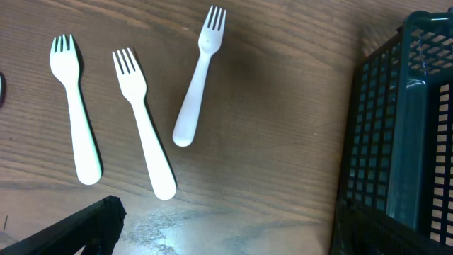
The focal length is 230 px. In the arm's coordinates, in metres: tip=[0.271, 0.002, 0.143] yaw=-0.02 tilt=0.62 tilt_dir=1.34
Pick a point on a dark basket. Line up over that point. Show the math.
Dark basket: pixel (392, 190)
Where the gripper would land: (205, 179)
Gap right in the picture ≈ 0.146 m
Gap up in the picture ≈ -0.002 m
Picture right, in the arm's axes = (cos(yaw), sin(yaw)) = (cos(-0.02), sin(-0.02)) = (1.000, -0.020)
Picture up, in the arm's axes = (-sin(yaw), cos(yaw)) = (0.020, 1.000)
Move = gap right · picture right + gap up · picture up = 0.146 · (1.000, -0.020) + (-0.002) · (0.020, 1.000) = (0.146, -0.005) m
Goal = tip + move = (0.271, 0.002) + (0.146, -0.005) = (0.417, -0.003) m
Distance to move = √(0.146² + (-0.005)²) = 0.146 m
Lined up already (within 0.02 m)? 0.146 ≥ 0.02, so no
